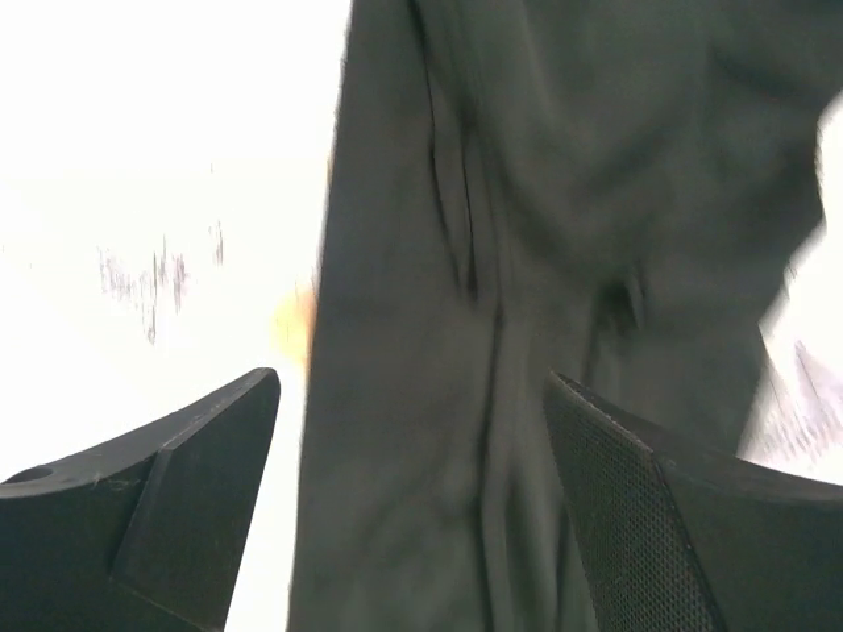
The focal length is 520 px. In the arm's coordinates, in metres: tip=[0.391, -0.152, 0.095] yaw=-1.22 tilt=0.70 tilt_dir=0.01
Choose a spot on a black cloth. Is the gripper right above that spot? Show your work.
Black cloth: at (574, 194)
Going straight down, the gripper lands at: (362, 326)
Gap right in the image ~ 0.085 m
Gap up in the image ~ 0.054 m
Image right, in the arm's axes = (cos(yaw), sin(yaw)) = (cos(-1.22), sin(-1.22)) = (0.344, -0.939)
Image up, in the arm's axes = (-sin(yaw), cos(yaw)) = (0.939, 0.344)
Move = gap right * image right + gap up * image up = 0.085 * (0.344, -0.939) + 0.054 * (0.939, 0.344) = (0.080, -0.061) m
Target = tip + move = (0.391, -0.152) + (0.080, -0.061) = (0.471, -0.213) m
Distance to move = sqrt(0.080**2 + (-0.061)**2) = 0.101 m
Lined up (within 0.02 m)? 0.101 >= 0.02, so no
